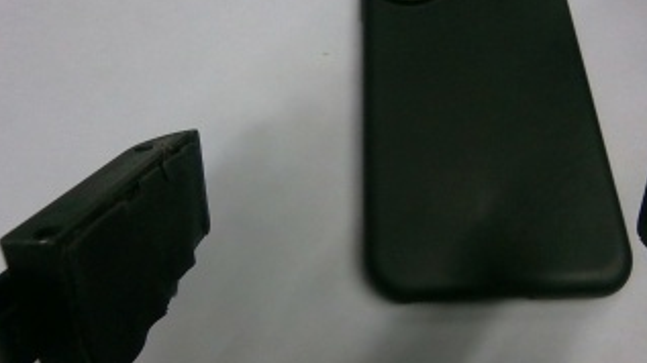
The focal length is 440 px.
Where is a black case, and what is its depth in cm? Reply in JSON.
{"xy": [494, 223], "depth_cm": 12.9}
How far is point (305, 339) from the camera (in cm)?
12.4
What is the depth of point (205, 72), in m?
0.16
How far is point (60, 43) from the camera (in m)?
0.16
